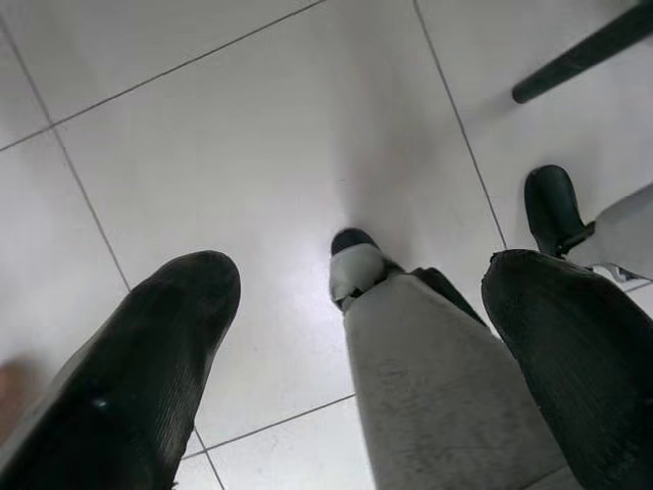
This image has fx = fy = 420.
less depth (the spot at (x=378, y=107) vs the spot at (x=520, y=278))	spot at (x=520, y=278)
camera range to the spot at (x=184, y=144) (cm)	60.9
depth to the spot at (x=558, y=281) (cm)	7.8
